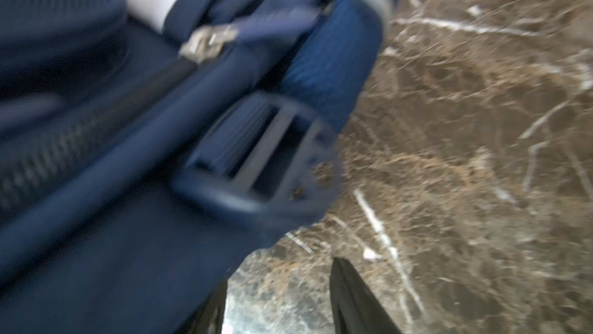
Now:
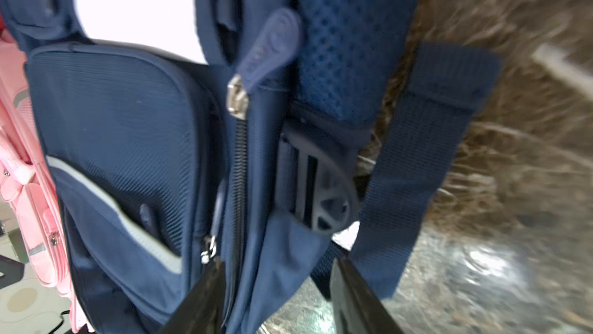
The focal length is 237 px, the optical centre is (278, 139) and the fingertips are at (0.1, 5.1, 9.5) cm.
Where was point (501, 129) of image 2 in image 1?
[338, 221]
